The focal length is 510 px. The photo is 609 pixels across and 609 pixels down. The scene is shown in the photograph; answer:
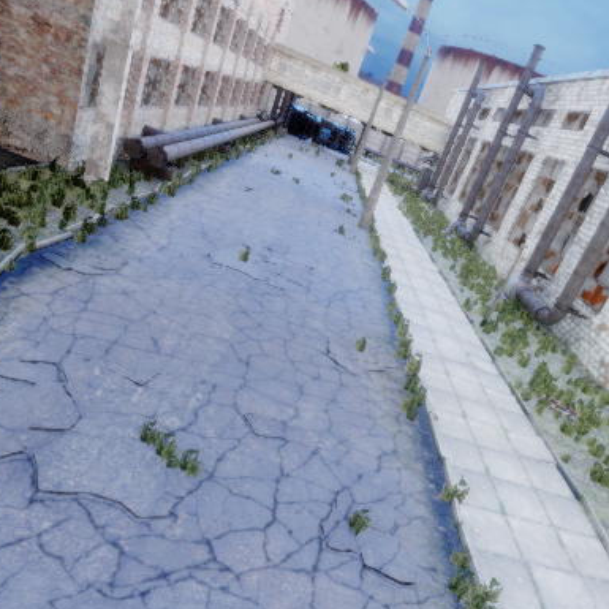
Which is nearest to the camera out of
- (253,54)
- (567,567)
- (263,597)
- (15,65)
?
(263,597)

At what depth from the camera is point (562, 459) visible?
34.7 feet

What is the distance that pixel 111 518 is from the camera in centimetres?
623

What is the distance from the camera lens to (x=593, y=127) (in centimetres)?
2278

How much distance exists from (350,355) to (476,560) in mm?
5976

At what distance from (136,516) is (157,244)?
9.60 m

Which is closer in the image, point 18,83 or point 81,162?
point 18,83

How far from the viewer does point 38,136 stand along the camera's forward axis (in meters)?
17.7

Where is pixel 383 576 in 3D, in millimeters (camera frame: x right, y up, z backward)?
(1065, -3583, -6430)

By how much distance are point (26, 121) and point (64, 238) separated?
22.7ft

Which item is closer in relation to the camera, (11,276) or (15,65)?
(11,276)

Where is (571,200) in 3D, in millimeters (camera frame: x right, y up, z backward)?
(11793, 4587, -20875)

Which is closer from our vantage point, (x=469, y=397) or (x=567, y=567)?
(x=567, y=567)

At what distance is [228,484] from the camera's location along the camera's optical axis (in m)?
7.21

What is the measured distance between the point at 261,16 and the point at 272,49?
11424mm

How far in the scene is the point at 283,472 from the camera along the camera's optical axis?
305 inches

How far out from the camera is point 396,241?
26464 mm

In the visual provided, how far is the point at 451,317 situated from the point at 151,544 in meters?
13.8

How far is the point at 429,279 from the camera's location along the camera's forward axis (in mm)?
21551

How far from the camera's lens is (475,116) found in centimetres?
4113

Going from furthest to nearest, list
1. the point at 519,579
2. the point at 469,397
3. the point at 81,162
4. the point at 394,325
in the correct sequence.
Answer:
the point at 81,162, the point at 394,325, the point at 469,397, the point at 519,579

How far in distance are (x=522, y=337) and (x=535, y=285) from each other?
6936 mm

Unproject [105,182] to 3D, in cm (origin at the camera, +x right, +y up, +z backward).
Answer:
(-599, 373, -1704)
